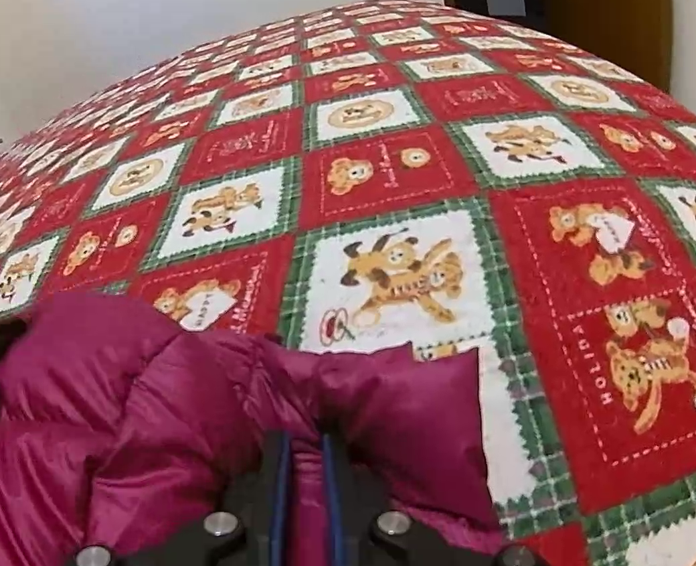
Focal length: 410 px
[request] How far off is the spot at pixel (232, 489) from whoever took this picture?
[reply] 8.1cm
[request] What's the depth of the spot at pixel (99, 407) in this frame?
[reply] 9.1cm
[request] quick q: the spot at pixel (357, 179) under 10cm from the cam?
[reply] no
[request] What's the z-distance of the spot at pixel (514, 258) from the camera?
[reply] 16.0cm
[request] How far back from the lens is the spot at pixel (506, 452)?
[reply] 10.6cm
[request] Find the distance between the spot at pixel (294, 522) and the camera.
[reply] 8.4cm
[request] Camera distance of the spot at pixel (133, 218)?
[reply] 24.7cm
